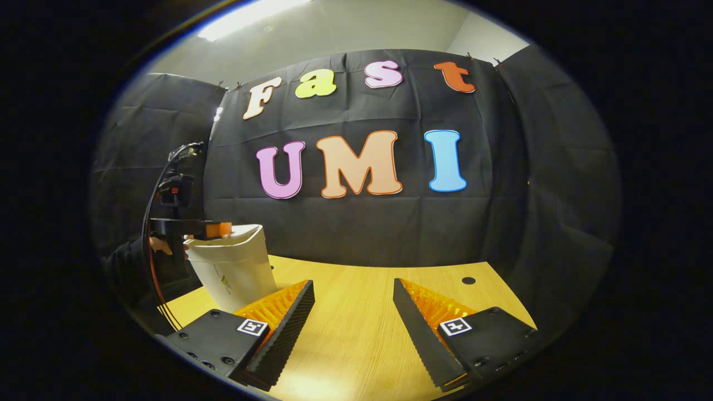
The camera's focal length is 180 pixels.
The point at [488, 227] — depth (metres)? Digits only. 0.637
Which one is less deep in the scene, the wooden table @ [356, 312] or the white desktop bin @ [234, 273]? white desktop bin
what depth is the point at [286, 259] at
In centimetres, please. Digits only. 82.0
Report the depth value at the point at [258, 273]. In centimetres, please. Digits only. 37.4
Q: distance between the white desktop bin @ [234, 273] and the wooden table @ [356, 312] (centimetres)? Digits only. 33.3
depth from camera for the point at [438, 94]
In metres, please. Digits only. 0.596
